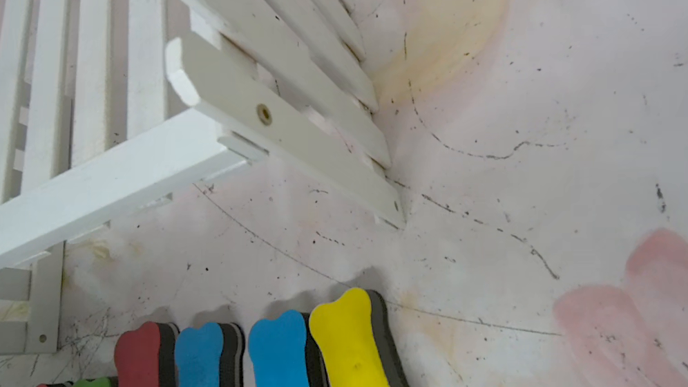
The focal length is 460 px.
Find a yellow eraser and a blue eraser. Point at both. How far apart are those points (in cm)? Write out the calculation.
Yellow eraser: at (349, 323), depth ≈ 24.0 cm
Blue eraser: at (289, 377), depth ≈ 24.6 cm
Difference across the image ≈ 4.3 cm
Depth difference = 24.6 − 24.0 = 0.6 cm
Total distance = √(difference across the image² + depth difference²) = √(4.3² + 0.6²) = 4.3 cm
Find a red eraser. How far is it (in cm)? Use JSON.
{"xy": [146, 345], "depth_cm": 29.2}
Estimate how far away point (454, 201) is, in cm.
25.6
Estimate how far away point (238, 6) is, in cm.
15.3
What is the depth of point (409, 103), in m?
0.285
